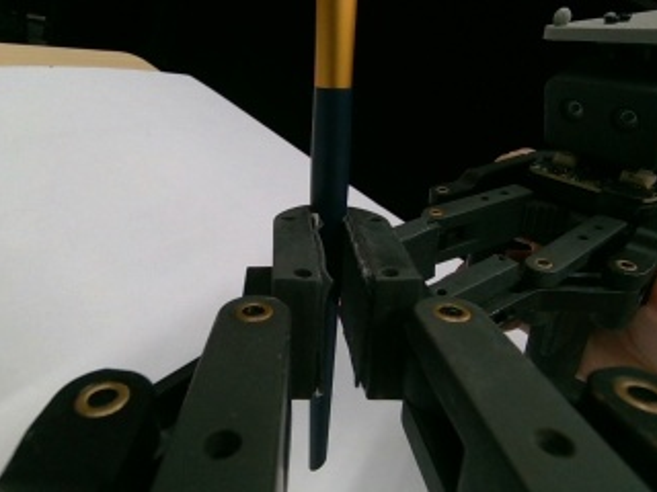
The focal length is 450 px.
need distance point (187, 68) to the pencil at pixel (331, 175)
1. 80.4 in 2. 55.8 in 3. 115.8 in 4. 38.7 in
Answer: 2
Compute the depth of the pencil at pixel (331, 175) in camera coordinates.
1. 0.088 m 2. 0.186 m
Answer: 1
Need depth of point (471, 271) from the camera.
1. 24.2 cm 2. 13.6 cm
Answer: 2
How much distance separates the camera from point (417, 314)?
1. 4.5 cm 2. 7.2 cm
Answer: 2
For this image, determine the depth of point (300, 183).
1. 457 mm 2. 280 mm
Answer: 1
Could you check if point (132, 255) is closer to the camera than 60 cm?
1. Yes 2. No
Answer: 1
